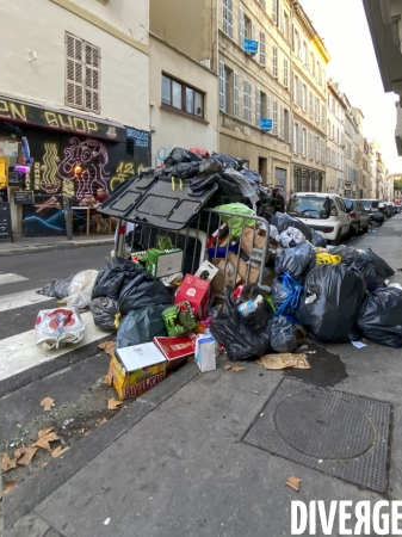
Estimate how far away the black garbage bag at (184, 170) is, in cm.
488.7
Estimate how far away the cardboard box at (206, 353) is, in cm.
317.6
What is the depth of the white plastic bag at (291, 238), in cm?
503.5
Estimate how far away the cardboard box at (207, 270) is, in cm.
422.7
